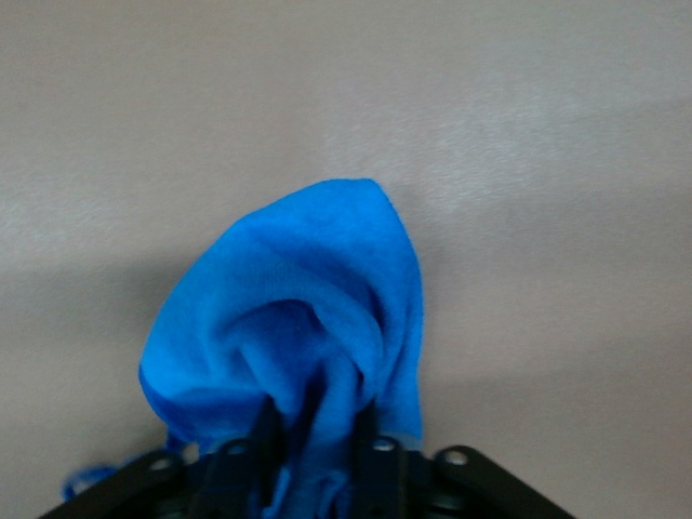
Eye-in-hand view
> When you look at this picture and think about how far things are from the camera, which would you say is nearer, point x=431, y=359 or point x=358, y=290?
point x=358, y=290
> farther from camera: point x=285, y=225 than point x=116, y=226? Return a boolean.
false
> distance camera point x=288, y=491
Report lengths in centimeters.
12.0 cm
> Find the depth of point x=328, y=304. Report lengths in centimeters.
12.4 cm
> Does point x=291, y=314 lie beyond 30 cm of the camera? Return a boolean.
false
